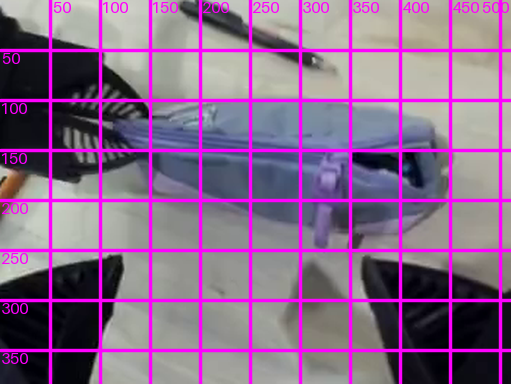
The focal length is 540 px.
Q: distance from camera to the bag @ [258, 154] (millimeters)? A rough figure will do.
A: Roughly 312mm.
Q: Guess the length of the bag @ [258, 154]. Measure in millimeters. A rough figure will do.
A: Roughly 213mm.
